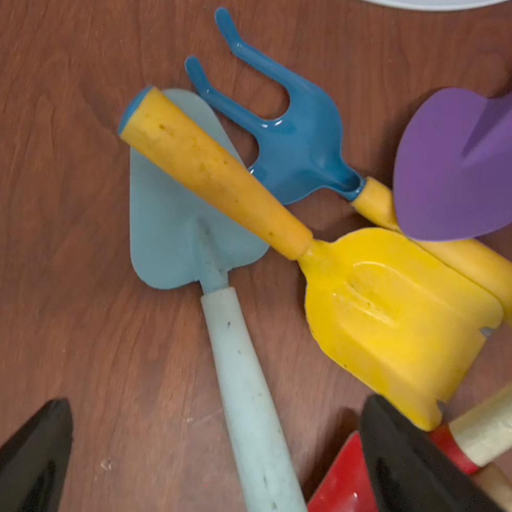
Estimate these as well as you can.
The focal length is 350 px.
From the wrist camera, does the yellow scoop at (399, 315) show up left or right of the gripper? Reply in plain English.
To bring the tool in line with the yellow scoop at (399, 315), nudge it right.
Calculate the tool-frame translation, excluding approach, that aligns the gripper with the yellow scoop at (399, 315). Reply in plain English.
To line the gripper up with the yellow scoop at (399, 315) in its own frame, it should move 9.3cm right and 3.9cm down.
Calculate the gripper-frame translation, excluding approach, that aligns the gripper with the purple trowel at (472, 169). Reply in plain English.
For the TCP to aim directly at the purple trowel at (472, 169), the required in-plane correction is 13.4cm right and 2.1cm up.
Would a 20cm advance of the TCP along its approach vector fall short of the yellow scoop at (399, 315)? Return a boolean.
False
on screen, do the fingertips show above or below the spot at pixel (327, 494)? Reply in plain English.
The fingertips appear above the spot at pixel (327, 494) in the shot.
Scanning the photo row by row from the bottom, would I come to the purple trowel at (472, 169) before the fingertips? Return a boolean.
False.
